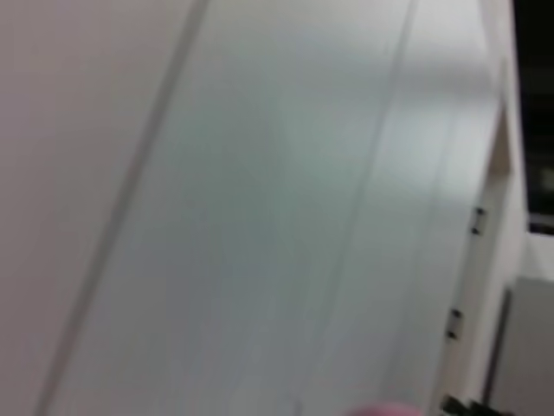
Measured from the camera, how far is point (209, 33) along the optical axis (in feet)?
0.834

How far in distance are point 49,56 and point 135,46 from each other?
0.040 meters

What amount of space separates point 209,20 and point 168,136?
6.0 centimetres

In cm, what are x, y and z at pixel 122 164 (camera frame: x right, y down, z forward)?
(-6.2, -1.9, 22.2)

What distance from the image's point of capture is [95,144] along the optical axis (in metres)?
0.209

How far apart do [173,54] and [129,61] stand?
0.085ft

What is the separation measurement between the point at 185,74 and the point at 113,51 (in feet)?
0.135

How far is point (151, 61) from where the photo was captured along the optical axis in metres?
0.227

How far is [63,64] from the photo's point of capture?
0.193 metres

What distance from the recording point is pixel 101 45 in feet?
0.673

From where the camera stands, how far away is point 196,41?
0.812 ft

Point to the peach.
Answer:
(381, 409)

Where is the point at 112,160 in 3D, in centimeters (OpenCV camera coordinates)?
(-6.5, -2.0, 21.7)

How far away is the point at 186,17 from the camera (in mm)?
240

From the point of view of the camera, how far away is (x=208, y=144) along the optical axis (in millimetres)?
265
